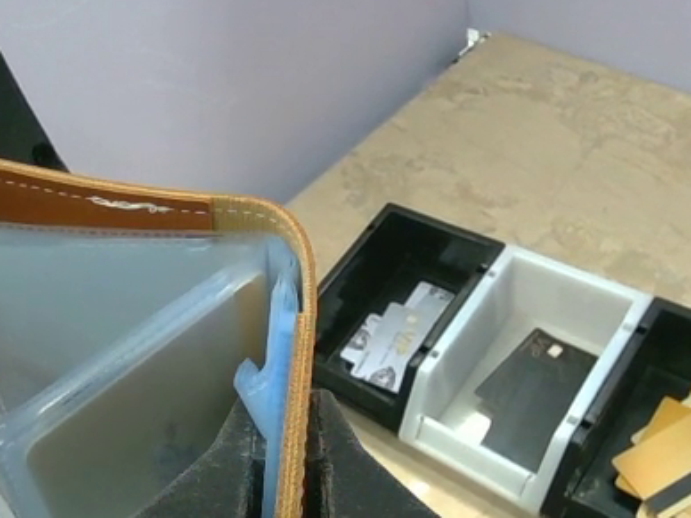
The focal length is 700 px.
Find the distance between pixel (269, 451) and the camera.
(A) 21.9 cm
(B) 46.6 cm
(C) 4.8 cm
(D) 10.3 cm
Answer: (D)
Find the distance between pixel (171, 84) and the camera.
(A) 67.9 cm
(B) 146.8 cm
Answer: (A)
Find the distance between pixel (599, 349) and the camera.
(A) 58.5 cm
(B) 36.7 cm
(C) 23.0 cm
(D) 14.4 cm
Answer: (A)
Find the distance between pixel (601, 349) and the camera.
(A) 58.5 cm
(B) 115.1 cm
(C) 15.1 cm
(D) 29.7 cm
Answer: (A)
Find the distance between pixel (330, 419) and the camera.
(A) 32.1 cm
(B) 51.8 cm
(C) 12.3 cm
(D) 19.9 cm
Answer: (C)
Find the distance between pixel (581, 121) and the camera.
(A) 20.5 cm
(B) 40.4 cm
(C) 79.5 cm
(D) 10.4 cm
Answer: (C)
